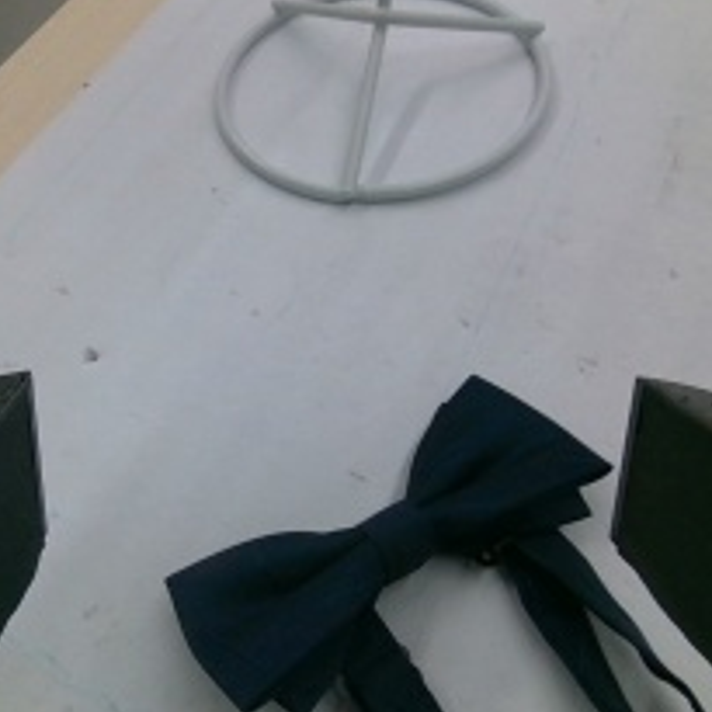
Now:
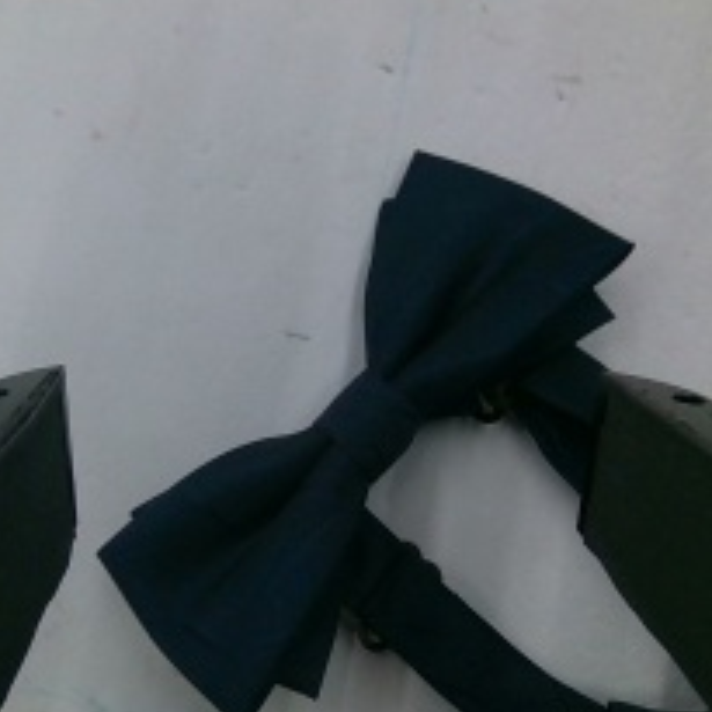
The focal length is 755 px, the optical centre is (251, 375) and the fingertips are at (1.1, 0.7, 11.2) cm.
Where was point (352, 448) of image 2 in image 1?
[381, 544]
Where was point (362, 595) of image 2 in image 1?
[357, 669]
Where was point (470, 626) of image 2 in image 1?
out of view
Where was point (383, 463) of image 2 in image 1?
[400, 569]
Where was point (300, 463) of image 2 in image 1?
[337, 548]
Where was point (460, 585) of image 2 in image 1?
[436, 691]
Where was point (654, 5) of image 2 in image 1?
[656, 331]
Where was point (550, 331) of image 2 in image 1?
[542, 509]
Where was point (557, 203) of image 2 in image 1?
[564, 430]
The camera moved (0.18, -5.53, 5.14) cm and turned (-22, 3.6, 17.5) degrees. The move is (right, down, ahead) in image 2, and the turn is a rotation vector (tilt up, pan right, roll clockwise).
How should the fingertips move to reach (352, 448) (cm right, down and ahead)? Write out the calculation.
Same point in image 1: (381, 544)
Lens distortion: small
With the camera's turn undone = (381, 544) rotated by (22, -3.6, -17.5) degrees = (333, 215)
Shift in y = 215 - 448 = -233 px
Pixels from centre = 215 - 375 = -160 px
Depth = (focal length * move down - pixels from centre * move ahead) / shift = (755 * (-5.53) - (-160) * 5.14) / (-233) = (-4175.15 - (-822.4)) / (-233) = -3352.75 / (-233) = 14.4 cm
Right of the camera = (x - centre x) * depth / focal length = (352 - 251) * 14.4 / 755 = 1.9 cm
Down from the camera = (y - centre y) * depth / focal length = (448 - 375) * 14.4 / 755 = 1.4 cm
From the fingertips = (right, down, depth) - fingertips = (1.9, 1.4, 14.4) - (1.1, 0.7, 11.2) = (0.8, 0.7, 3.2) cm
Is that point where the fingertips would close? no
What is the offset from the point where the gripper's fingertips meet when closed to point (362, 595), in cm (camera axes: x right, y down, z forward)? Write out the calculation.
Same point in image 1: (357, 669)
Lens distortion: small
With the camera's turn undone = (357, 669) rotated by (22, -3.6, -17.5) degrees = (339, 334)
Shift in y = 334 - 595 = -261 px
Pixels from centre = 334 - 375 = -41 px
Depth = (focal length * move down - pixels from centre * move ahead) / shift = (755 * (-5.53) - (-41) * 5.14) / (-261) = (-4175.15 - (-210.74)) / (-261) = -3964.41 / (-261) = 15.2 cm
Right of the camera = (x - centre x) * depth / focal length = (362 - 251) * 15.2 / 755 = 2.2 cm
Down from the camera = (y - centre y) * depth / focal length = (595 - 375) * 15.2 / 755 = 4.4 cm
From the fingertips = (right, down, depth) - fingertips = (2.2, 4.4, 15.2) - (1.1, 0.7, 11.2) = (1.1, 3.7, 4.0) cm
Is that point where the fingertips would close? no
